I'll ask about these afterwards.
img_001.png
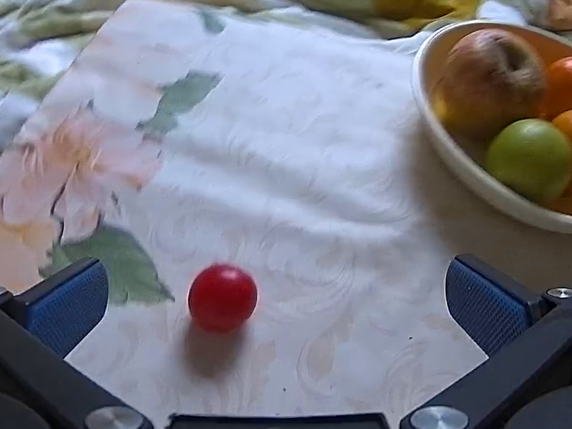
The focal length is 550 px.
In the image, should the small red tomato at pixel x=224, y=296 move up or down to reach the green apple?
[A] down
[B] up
B
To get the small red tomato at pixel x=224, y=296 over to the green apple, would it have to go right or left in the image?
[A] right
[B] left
A
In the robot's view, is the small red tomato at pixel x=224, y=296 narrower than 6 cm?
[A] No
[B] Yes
B
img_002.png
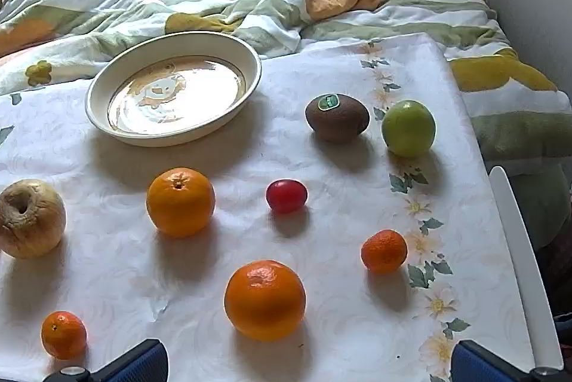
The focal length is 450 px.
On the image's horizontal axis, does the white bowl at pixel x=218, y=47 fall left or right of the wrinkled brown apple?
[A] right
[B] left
A
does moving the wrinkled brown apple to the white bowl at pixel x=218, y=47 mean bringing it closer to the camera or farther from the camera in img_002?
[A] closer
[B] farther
B
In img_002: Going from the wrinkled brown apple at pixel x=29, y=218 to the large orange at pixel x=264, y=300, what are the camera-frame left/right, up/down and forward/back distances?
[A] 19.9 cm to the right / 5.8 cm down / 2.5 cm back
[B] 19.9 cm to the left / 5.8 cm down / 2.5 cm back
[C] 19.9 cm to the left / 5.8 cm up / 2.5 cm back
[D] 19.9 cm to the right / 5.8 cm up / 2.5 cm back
A
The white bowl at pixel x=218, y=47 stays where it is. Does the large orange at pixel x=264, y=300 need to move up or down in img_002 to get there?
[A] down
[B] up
B
